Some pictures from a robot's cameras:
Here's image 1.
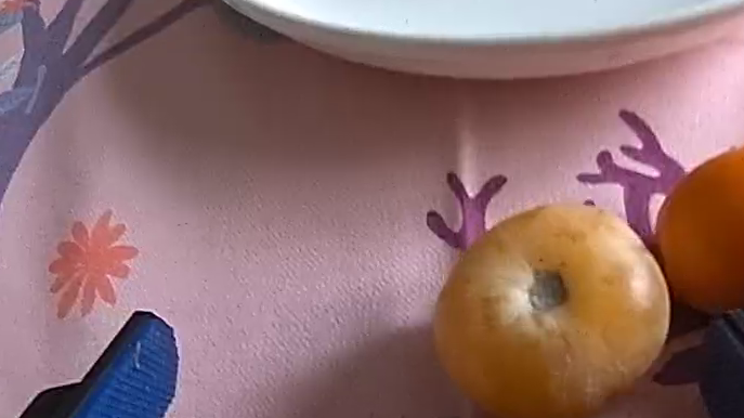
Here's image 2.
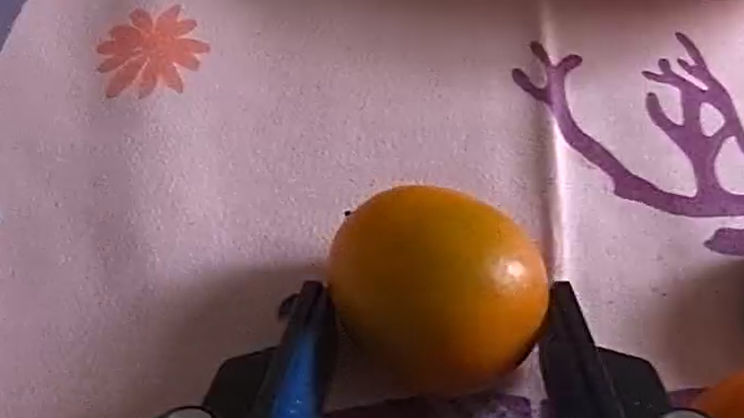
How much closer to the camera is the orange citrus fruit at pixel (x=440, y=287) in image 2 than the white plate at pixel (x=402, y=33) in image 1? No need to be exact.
2 inches
